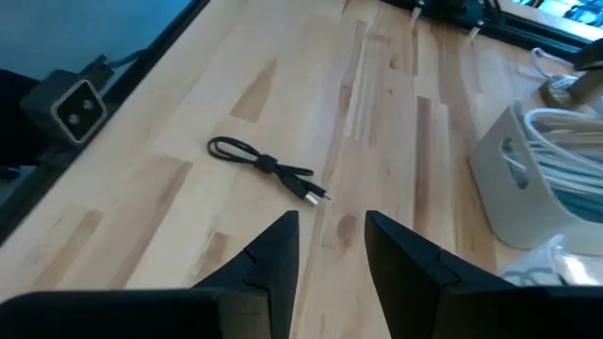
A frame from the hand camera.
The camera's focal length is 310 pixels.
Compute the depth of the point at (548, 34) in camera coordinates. About 56.3 cm.
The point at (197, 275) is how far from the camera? About 23.8 cm.
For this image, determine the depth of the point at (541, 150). About 27.6 cm.
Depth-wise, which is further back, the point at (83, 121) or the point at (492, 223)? The point at (492, 223).
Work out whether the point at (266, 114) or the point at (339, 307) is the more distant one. The point at (266, 114).
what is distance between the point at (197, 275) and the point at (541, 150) About 31.8 cm.
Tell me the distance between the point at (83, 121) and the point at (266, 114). About 16.9 cm.
